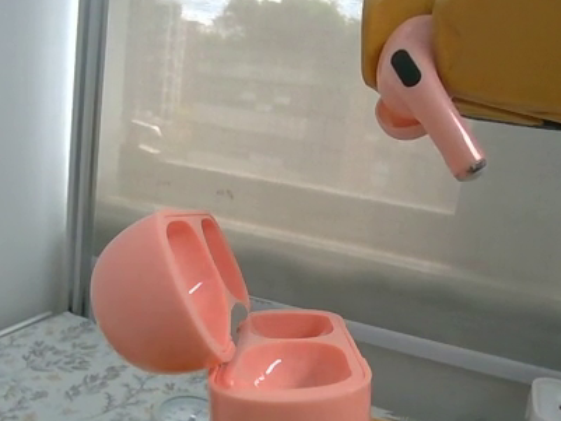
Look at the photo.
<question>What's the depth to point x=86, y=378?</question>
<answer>66.0 centimetres</answer>
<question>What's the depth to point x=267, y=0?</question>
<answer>79.7 centimetres</answer>
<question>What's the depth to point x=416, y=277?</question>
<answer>77.8 centimetres</answer>
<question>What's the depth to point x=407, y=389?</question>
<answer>79.0 centimetres</answer>
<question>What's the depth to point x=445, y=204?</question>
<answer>75.4 centimetres</answer>
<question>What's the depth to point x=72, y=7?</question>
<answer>82.3 centimetres</answer>
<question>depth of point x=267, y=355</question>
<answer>7.1 centimetres</answer>
